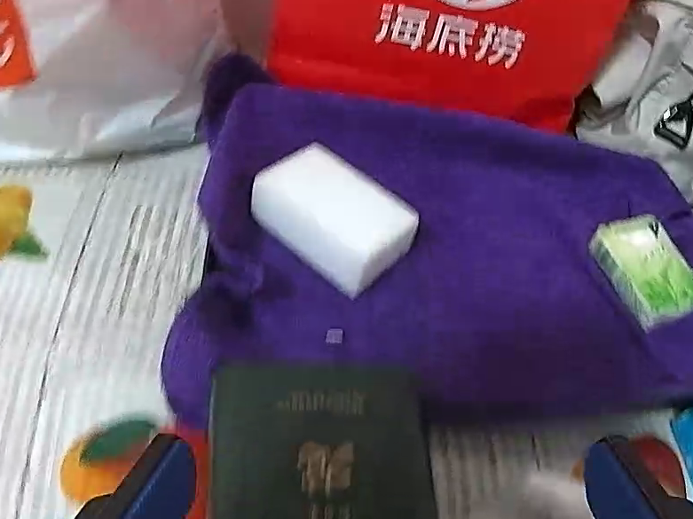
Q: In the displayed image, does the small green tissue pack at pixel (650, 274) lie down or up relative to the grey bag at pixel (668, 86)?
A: down
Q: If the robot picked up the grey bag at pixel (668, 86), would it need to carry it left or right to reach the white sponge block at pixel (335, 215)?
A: left
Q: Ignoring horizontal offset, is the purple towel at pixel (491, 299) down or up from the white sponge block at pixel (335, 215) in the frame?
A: down
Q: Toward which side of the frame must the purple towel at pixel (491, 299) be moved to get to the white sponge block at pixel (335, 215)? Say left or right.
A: left
